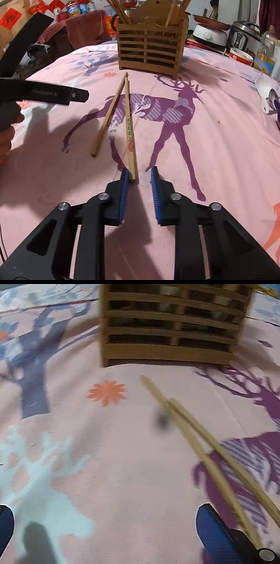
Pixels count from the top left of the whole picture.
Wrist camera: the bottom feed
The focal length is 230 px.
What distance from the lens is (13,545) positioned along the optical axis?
0.102 metres

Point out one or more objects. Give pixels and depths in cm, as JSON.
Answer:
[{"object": "holder", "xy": [174, 316], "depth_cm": 19.0}, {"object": "chopsticks", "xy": [215, 476], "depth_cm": 15.2}]

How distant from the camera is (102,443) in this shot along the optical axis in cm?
15.6

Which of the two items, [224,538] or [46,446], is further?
[46,446]

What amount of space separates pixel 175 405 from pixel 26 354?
15.1 cm

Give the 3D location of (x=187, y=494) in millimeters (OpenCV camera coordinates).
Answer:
(31, 45, 143)

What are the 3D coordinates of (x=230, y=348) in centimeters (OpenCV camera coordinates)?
(10.0, -8.2, 22.7)

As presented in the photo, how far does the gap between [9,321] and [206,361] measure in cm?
26.0

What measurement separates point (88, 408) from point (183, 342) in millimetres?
117

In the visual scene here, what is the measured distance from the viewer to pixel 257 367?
10.05 inches

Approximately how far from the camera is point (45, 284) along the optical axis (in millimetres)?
358

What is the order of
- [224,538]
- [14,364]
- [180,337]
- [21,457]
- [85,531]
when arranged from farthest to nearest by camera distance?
[180,337]
[14,364]
[21,457]
[85,531]
[224,538]

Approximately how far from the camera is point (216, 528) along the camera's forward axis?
0.091 metres

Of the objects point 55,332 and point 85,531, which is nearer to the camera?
point 85,531

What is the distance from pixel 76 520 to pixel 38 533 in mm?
24

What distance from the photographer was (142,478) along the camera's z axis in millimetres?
145

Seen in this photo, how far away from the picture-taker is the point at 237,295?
180 millimetres

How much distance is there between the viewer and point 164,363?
0.758 ft
